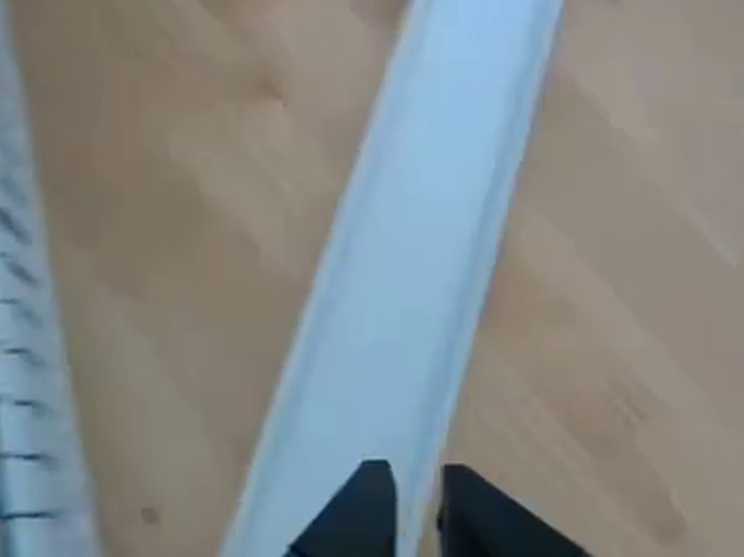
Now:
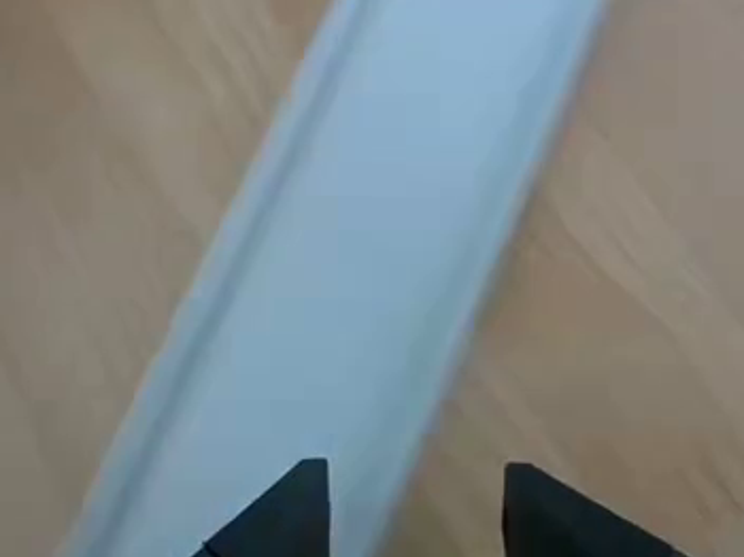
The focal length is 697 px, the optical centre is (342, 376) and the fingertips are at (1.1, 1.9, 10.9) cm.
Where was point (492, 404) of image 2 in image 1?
[496, 373]
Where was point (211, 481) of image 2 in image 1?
[323, 453]
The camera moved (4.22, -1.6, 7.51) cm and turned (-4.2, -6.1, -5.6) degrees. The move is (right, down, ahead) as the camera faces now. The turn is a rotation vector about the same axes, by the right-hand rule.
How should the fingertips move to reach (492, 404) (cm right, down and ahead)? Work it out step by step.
Same point in image 1: (496, 373)
Lens distortion: small
With the camera's turn undone = (496, 373) rotated by (4.2, 6.1, 5.6) degrees = (578, 340)
Disparity in x = 578 - 492 = 86 px
Pixels from centre = 578 - 342 = 236 px
Depth = (focal length * move right - pixels from centre * move ahead) / disparity = (697 * 4.22 - 236 * 7.51) / 86 = (2941.34 - 1772.36) / 86 = 1168.98 / 86 = 13.6 cm
Right of the camera = (x - centre x) * depth / focal length = (492 - 342) * 13.6 / 697 = 2.9 cm
Down from the camera = (y - centre y) * depth / focal length = (404 - 376) * 13.6 / 697 = 0.5 cm
Offset = (right, down, depth) - fingertips = (2.9, 0.5, 13.6) - (1.1, 1.9, 10.9) = (1.8, -1.4, 2.7) cm
Is that point where the fingertips would close? no
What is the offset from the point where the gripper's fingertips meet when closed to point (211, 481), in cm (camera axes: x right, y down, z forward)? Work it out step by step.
Same point in image 1: (323, 453)
Lens distortion: small
With the camera's turn undone = (323, 453) rotated by (4.2, 6.1, 5.6) degrees = (392, 403)
Disparity in x = 392 - 211 = 181 px
Pixels from centre = 392 - 342 = 50 px
Depth = (focal length * move right - pixels from centre * move ahead) / disparity = (697 * 4.22 - 50 * 7.51) / 181 = (2941.34 - 375.5) / 181 = 2565.84 / 181 = 14.2 cm
Right of the camera = (x - centre x) * depth / focal length = (211 - 342) * 14.2 / 697 = -2.7 cm
Down from the camera = (y - centre y) * depth / focal length = (481 - 376) * 14.2 / 697 = 2.1 cm
Offset = (right, down, depth) - fingertips = (-2.7, 2.1, 14.2) - (1.1, 1.9, 10.9) = (-3.8, 0.2, 3.3) cm
Is that point where the fingertips would close? no
